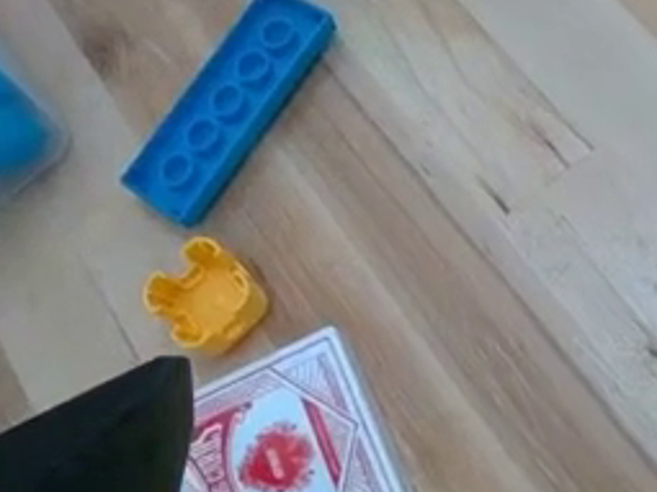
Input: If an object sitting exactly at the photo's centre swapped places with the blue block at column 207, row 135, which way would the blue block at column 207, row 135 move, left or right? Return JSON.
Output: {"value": "right"}
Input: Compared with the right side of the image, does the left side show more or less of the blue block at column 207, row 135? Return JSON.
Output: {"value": "more"}
